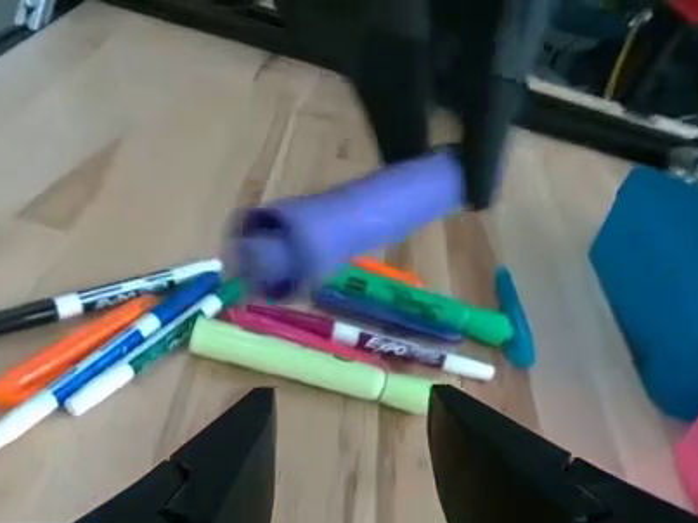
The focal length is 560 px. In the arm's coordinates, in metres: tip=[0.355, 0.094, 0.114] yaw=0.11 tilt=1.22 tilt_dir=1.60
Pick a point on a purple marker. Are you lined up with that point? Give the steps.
Purple marker: pixel (300, 234)
Where the gripper would land if it went straight down: below the image
Offset right in the image ≈ -0.017 m
Offset up in the image ≈ 0.019 m
Image right, in the arm's axes = (cos(yaw), sin(yaw)) = (cos(0.11), sin(0.11)) = (0.994, 0.110)
Image up, in the arm's axes = (-sin(yaw), cos(yaw)) = (-0.110, 0.994)
Move = offset right × image right + offset up × image up = -0.017 × (0.994, 0.110) + 0.019 × (-0.110, 0.994) = (-0.019, 0.017) m
Target = tip + move = (0.355, 0.094) + (-0.019, 0.017) = (0.336, 0.111) m
Distance to move = √((-0.019)² + 0.017²) = 0.025 m
Lined up (within 0.02 m)? 0.025 ≥ 0.02, so no
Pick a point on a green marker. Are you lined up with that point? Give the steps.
Green marker: pixel (480, 322)
Where the gripper would land if it went straight down: below the image
Offset right in the image ≈ 0.114 m
Offset up in the image ≈ 0.168 m
Image right, in the arm's axes = (cos(yaw), sin(yaw)) = (cos(0.11), sin(0.11)) = (0.994, 0.110)
Image up, in the arm's axes = (-sin(yaw), cos(yaw)) = (-0.110, 0.994)
Move = offset right × image right + offset up × image up = 0.114 × (0.994, 0.110) + 0.168 × (-0.110, 0.994) = (0.095, 0.180) m
Target = tip + move = (0.355, 0.094) + (0.095, 0.180) = (0.450, 0.274) m
Distance to move = √(0.095² + 0.180²) = 0.204 m
Lined up (within 0.02 m)? 0.204 ≥ 0.02, so no
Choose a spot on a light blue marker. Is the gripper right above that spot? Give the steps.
Light blue marker: pixel (23, 416)
Where the gripper would land if it went straight down: below the image
Offset right in the image ≈ -0.102 m
Offset up in the image ≈ 0.069 m
Image right, in the arm's axes = (cos(yaw), sin(yaw)) = (cos(0.11), sin(0.11)) = (0.994, 0.110)
Image up, in the arm's axes = (-sin(yaw), cos(yaw)) = (-0.110, 0.994)
Move = offset right × image right + offset up × image up = -0.102 × (0.994, 0.110) + 0.069 × (-0.110, 0.994) = (-0.109, 0.057) m
Target = tip + move = (0.355, 0.094) + (-0.109, 0.057) = (0.246, 0.151) m
Distance to move = √((-0.109)² + 0.057²) = 0.123 m
Lined up (within 0.02 m)? 0.123 ≥ 0.02, so no
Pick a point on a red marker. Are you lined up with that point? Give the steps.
Red marker: pixel (319, 326)
Where the gripper would land if it went straight down: below the image
Offset right in the image ≈ 0.019 m
Offset up in the image ≈ 0.146 m
Image right, in the arm's axes = (cos(yaw), sin(yaw)) = (cos(0.11), sin(0.11)) = (0.994, 0.110)
Image up, in the arm's axes = (-sin(yaw), cos(yaw)) = (-0.110, 0.994)
Move = offset right × image right + offset up × image up = 0.019 × (0.994, 0.110) + 0.146 × (-0.110, 0.994) = (0.003, 0.147) m
Target = tip + move = (0.355, 0.094) + (0.003, 0.147) = (0.358, 0.241) m
Distance to move = √(0.003² + 0.147²) = 0.147 m
Lined up (within 0.02 m)? 0.147 ≥ 0.02, so no
